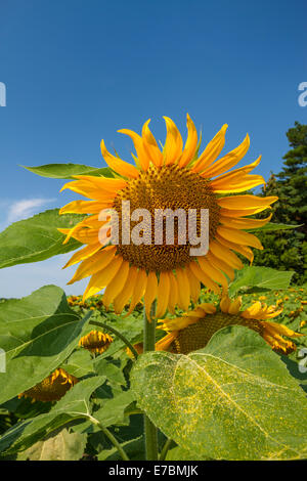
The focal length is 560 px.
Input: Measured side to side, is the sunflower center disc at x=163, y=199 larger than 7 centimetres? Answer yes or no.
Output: yes
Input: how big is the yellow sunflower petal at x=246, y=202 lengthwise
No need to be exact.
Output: Estimated 8 centimetres.
